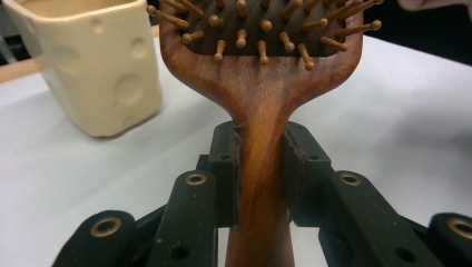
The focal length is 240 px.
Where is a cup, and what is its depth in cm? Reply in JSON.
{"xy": [87, 36], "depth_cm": 16.7}
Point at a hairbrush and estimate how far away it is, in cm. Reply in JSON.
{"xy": [261, 52], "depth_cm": 7.9}
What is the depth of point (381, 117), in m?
0.276
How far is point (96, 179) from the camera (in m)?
0.198
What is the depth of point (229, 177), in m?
0.068
